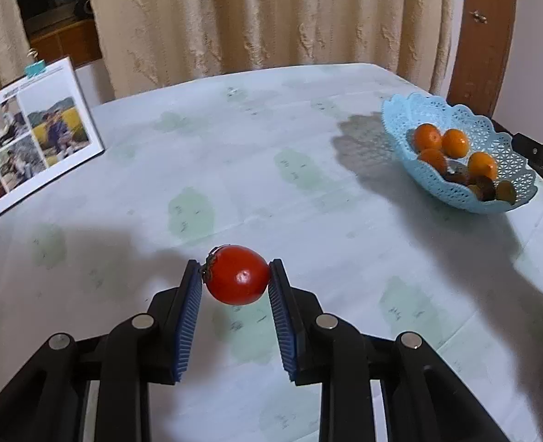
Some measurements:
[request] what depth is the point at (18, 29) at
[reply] 30.4cm.
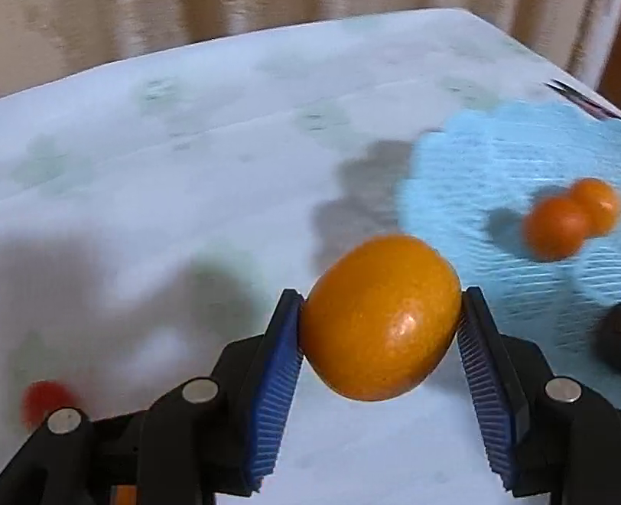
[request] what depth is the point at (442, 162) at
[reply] 25.1cm.
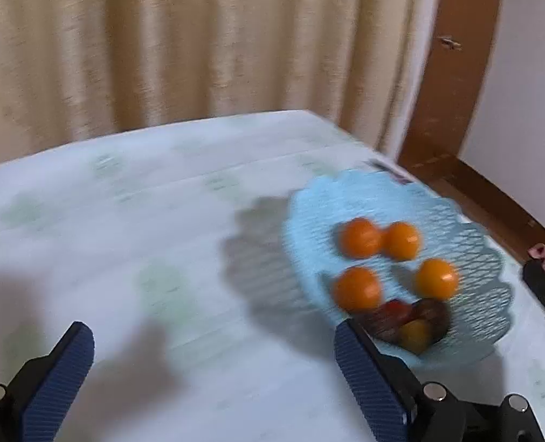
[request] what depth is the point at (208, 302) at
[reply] 24.6cm.
